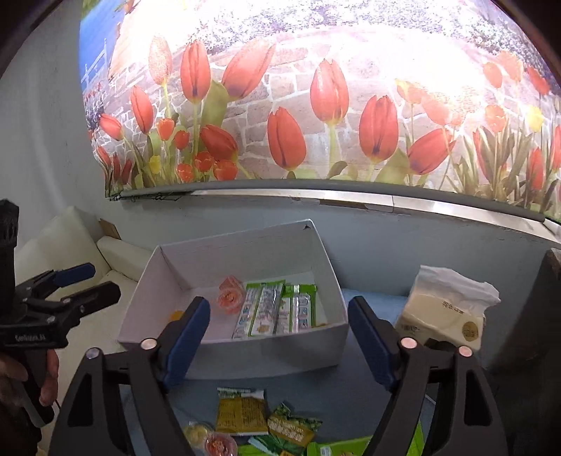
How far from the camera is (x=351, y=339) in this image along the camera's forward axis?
29.4 centimetres

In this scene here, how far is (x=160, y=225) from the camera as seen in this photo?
66.5cm

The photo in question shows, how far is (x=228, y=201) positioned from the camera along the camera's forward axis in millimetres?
492

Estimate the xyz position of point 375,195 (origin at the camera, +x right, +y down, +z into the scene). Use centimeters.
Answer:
(19.0, -9.1, 38.0)

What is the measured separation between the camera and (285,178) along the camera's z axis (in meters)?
0.350

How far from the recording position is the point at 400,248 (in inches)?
14.75

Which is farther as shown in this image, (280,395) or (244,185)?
(244,185)

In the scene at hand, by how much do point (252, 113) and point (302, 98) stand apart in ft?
0.286

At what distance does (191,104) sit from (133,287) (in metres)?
0.860

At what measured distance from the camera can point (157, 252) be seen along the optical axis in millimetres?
356

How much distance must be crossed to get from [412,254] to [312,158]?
27.0 centimetres

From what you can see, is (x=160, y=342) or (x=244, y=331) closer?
(x=160, y=342)

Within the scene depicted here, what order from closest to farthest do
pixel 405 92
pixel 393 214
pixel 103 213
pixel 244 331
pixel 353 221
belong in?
pixel 405 92
pixel 244 331
pixel 393 214
pixel 353 221
pixel 103 213

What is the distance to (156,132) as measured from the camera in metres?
0.393

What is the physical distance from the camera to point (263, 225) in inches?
19.29

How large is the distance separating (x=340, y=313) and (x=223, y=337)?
205 mm

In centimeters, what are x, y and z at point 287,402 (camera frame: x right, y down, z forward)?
(1.4, 21.4, 23.0)

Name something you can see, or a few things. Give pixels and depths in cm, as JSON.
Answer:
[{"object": "white cardboard box", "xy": [245, 346], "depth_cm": 20.1}, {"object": "tissue pack", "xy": [445, 309], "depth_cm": 20.8}]
